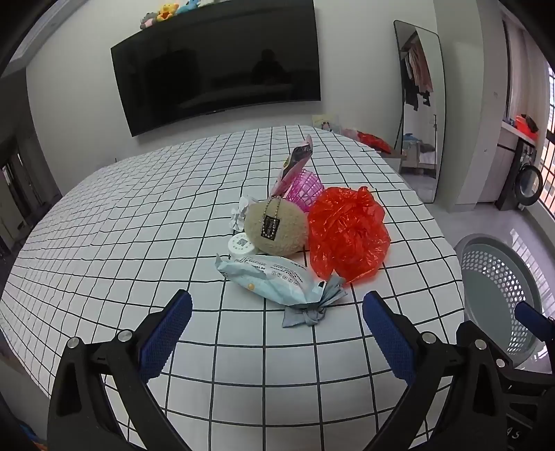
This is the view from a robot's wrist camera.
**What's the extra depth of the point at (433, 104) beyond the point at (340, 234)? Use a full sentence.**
The extra depth of the point at (433, 104) over the point at (340, 234) is 0.84 m.

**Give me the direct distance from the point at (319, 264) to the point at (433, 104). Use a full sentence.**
The distance separating the point at (319, 264) and the point at (433, 104) is roughly 1.67 m.

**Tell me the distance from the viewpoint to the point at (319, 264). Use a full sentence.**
The point at (319, 264) appears at a camera distance of 0.22 m.

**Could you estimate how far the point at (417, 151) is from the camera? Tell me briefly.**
The point at (417, 151) is at a depth of 1.27 m.

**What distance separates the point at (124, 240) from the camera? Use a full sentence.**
The photo places the point at (124, 240) at a depth of 0.31 m.

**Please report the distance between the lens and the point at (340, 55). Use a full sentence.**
In this image, the depth of the point at (340, 55) is roughly 0.99 m.

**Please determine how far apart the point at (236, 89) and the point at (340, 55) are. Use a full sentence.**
A straight line from the point at (236, 89) to the point at (340, 55) would be 0.73 m long.

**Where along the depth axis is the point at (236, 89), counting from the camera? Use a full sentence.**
The camera is separated from the point at (236, 89) by 1.12 m.

